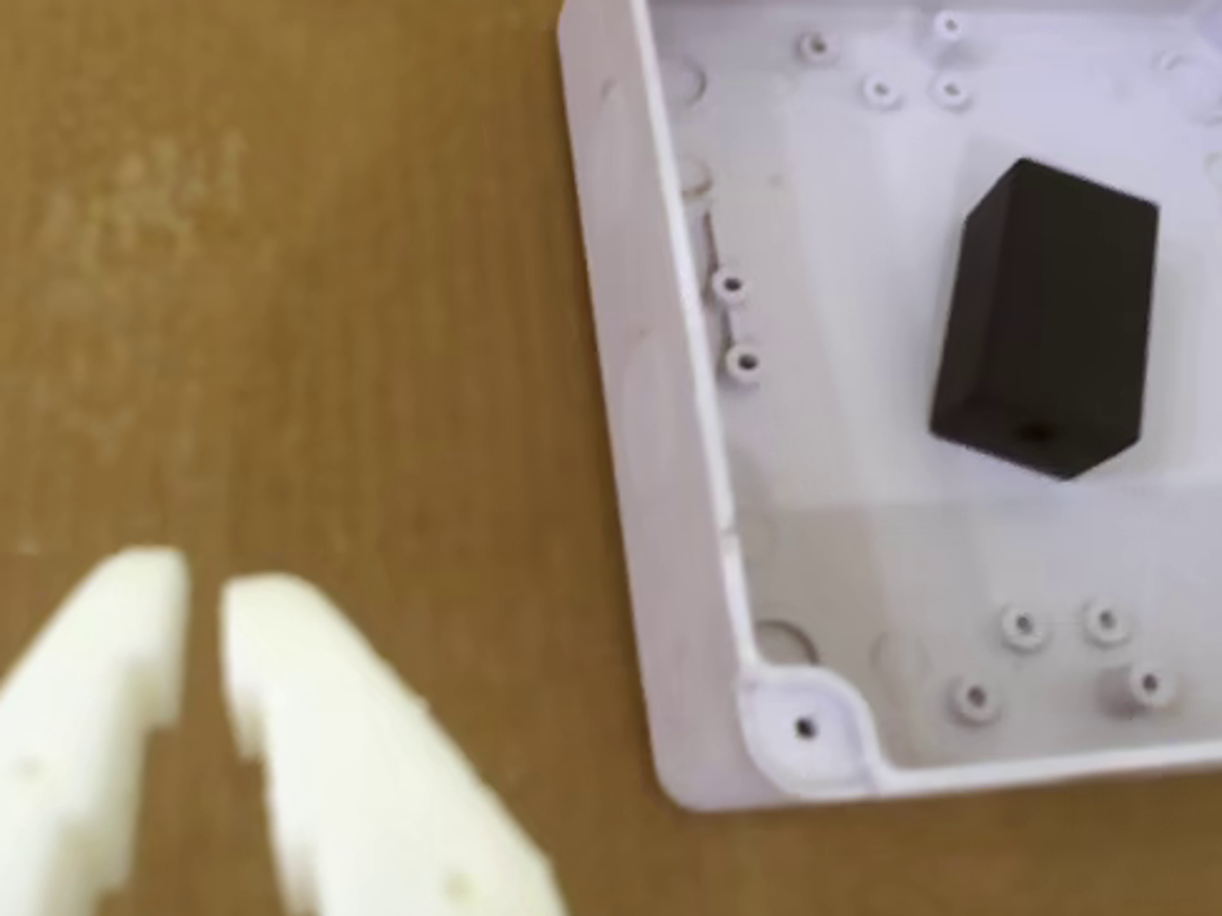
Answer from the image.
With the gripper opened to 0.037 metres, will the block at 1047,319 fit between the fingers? Yes.
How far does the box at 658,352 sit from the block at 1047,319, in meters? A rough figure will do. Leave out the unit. 0.05
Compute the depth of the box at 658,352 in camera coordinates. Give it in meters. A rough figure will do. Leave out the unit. 0.24
